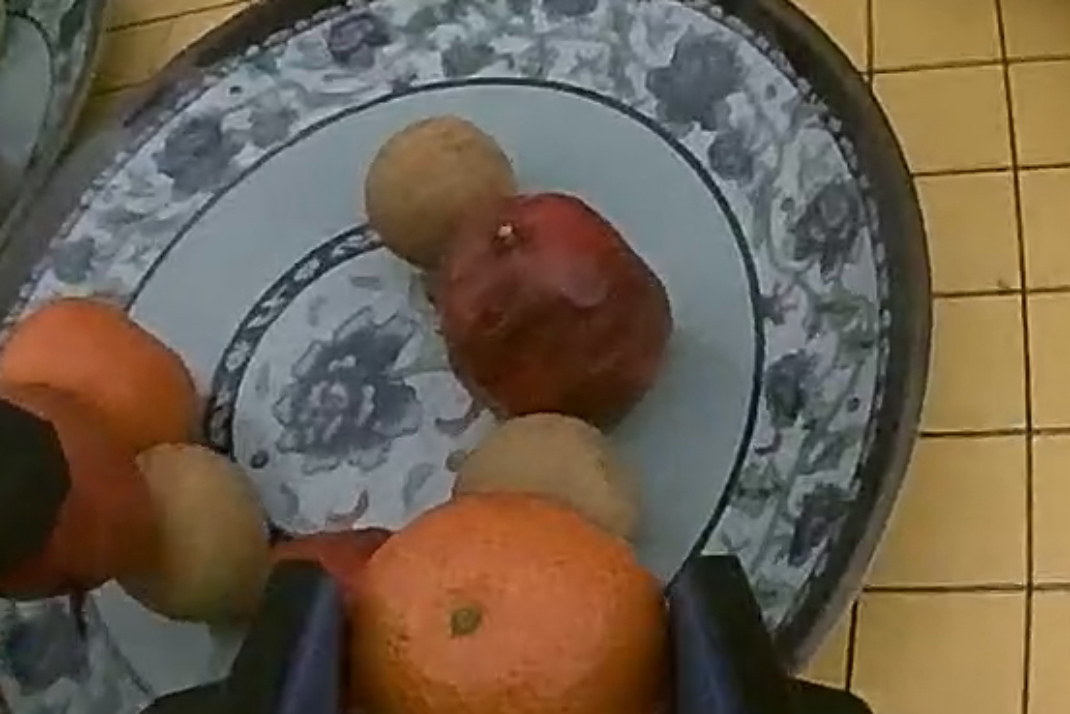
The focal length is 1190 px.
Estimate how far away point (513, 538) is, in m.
0.12
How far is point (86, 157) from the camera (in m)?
0.23
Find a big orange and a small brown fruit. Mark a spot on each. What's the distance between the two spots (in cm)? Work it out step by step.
Big orange: pixel (505, 631), depth ≈ 11.2 cm
Small brown fruit: pixel (440, 169), depth ≈ 18.6 cm
Gap across the image ≈ 5.3 cm
Depth gap = 18.6 − 11.2 = 7.4 cm
Distance = √(gap across the image² + depth gap²) = √(5.3² + 7.4²) = 9.1 cm
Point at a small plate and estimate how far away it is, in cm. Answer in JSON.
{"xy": [633, 72], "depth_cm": 20.4}
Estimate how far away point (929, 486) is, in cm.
15.6
